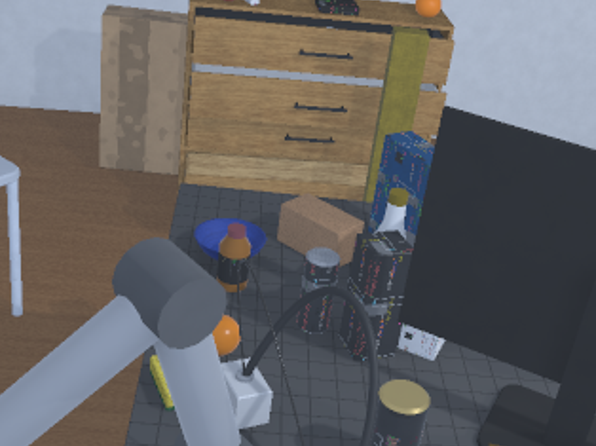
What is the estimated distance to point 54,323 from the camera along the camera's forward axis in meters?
2.645

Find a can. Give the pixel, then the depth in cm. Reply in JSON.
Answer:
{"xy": [397, 429], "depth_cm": 115.5}

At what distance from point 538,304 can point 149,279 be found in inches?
24.43

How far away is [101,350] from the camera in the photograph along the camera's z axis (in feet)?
2.737

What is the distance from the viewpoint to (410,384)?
46.73 inches

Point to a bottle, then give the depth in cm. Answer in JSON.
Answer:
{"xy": [232, 257], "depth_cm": 150.8}

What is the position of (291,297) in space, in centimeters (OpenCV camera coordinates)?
(-1.1, 12.4, 155.0)

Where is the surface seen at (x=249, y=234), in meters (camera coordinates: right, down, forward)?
(-0.087, 0.021, 1.671)

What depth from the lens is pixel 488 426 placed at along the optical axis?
1305 millimetres

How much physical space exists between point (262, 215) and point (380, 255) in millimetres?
498

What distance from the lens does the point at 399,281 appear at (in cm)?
136.3

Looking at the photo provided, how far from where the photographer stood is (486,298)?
1263 mm

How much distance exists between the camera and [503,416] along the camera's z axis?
1.327m

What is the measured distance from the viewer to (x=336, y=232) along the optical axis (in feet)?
5.261
